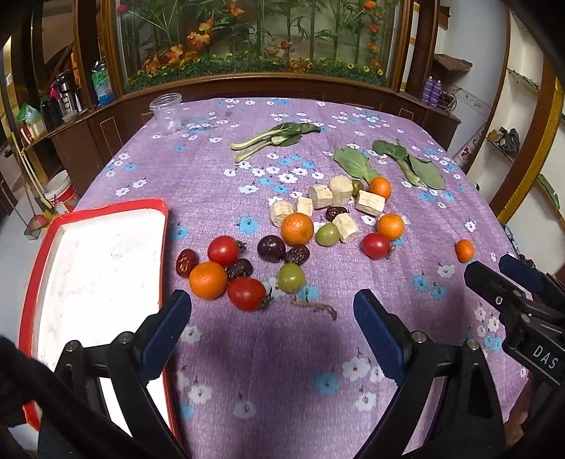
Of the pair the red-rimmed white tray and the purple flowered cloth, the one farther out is the red-rimmed white tray.
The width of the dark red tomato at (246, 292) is 0.033 metres.
